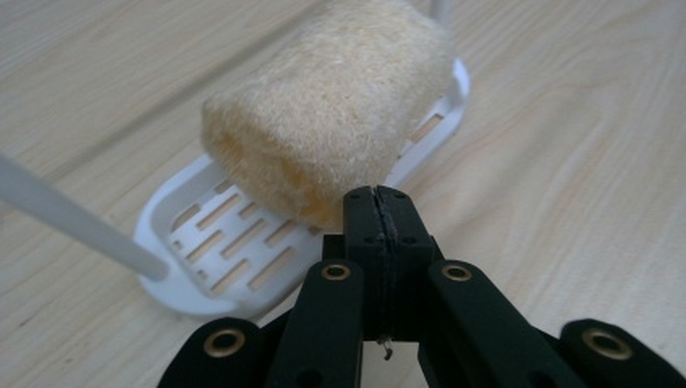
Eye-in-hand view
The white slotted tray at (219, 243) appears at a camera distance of 14.6 cm.
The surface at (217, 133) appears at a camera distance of 11.3 cm.
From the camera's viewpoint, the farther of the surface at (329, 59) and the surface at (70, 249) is the surface at (70, 249).
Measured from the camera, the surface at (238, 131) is 10.8 cm away.
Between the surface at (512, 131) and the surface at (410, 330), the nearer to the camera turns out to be the surface at (410, 330).
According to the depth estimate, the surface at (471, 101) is 17.7 cm from the camera.
